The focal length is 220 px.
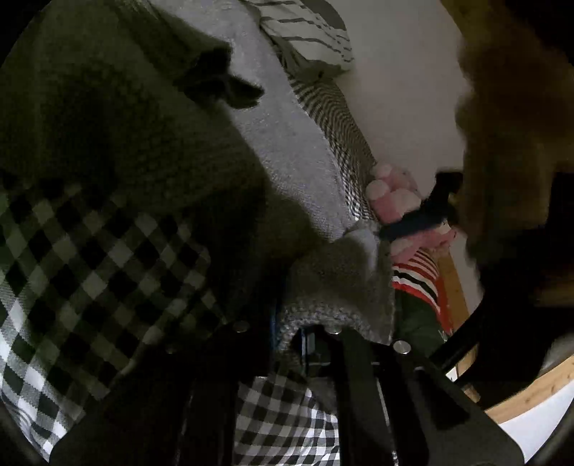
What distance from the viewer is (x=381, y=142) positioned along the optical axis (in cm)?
101.7

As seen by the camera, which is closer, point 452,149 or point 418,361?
point 418,361

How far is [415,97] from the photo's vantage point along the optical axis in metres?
0.809

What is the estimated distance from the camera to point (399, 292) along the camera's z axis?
43.2 centimetres

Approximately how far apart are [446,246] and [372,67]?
35.06 inches

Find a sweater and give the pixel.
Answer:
(337, 283)

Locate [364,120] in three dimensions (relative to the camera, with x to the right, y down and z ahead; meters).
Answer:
(0.391, -0.574, 0.982)

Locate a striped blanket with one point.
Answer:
(308, 32)

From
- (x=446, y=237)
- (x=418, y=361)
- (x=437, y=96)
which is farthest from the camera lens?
(x=437, y=96)

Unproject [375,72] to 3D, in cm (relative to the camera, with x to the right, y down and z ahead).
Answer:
(42.6, -78.4, 81.0)

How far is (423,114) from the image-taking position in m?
0.844

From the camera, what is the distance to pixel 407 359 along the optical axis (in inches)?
2.39

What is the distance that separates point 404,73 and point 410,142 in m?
0.372

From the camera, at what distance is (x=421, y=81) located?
2.441ft

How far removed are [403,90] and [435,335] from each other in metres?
1.057

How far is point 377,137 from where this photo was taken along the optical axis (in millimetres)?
1007

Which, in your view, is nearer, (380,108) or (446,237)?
(446,237)

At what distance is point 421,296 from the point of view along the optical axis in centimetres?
43.2

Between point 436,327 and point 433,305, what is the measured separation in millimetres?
68
